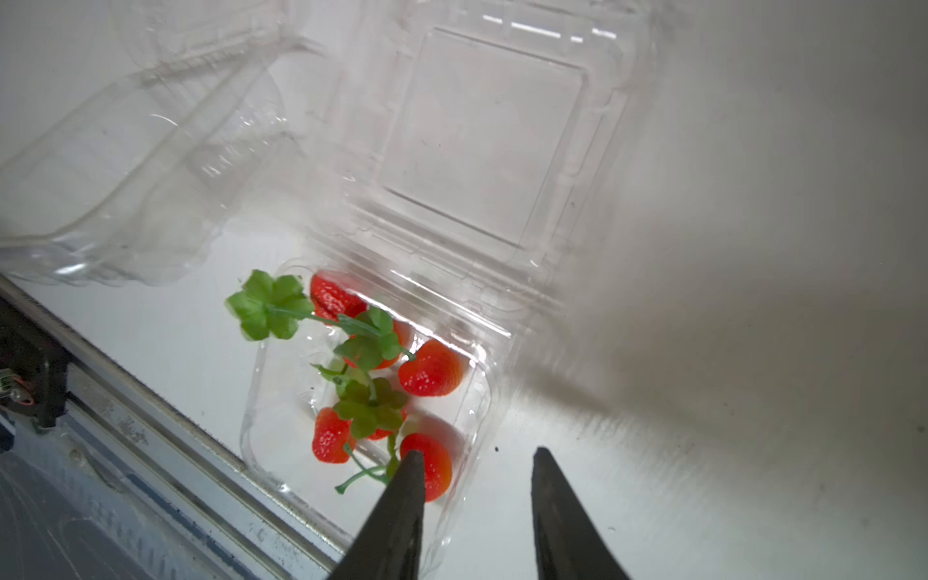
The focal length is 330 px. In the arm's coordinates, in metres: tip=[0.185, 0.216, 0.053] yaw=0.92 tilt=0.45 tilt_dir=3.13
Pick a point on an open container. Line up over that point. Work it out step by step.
Open container: at (482, 136)
Going straight down, the gripper lands at: (498, 400)
Gap right in the image ≈ -0.008 m
Gap up in the image ≈ 0.102 m
Image right, in the arm's axes = (cos(yaw), sin(yaw)) = (cos(0.92), sin(0.92)) = (0.606, 0.796)
Image up, in the arm's axes = (-sin(yaw), cos(yaw)) = (-0.796, 0.606)
Move = gap right · image right + gap up · image up = -0.008 · (0.606, 0.796) + 0.102 · (-0.796, 0.606) = (-0.086, 0.055) m
Goal = tip + move = (0.185, 0.216) + (-0.086, 0.055) = (0.099, 0.271) m
Length of the move = √((-0.086)² + 0.055²) = 0.102 m
Already lined up (within 0.02 m)? 0.102 ≥ 0.02, so no
